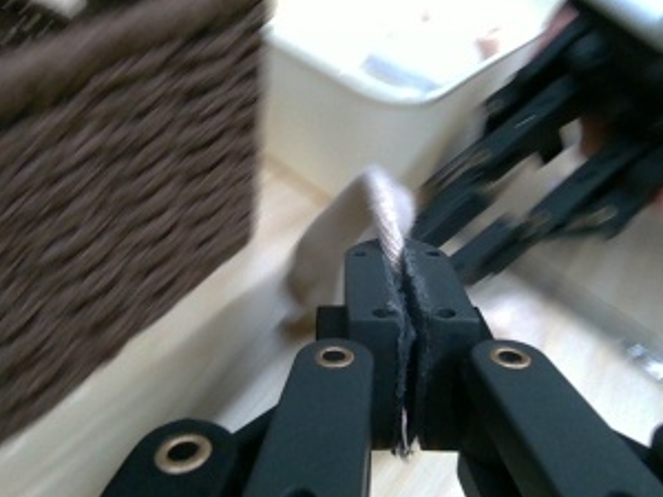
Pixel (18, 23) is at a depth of 0.229 m.
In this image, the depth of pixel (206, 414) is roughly 0.174 m.
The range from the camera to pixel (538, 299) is 0.234 m.
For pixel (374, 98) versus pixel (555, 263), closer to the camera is pixel (374, 98).
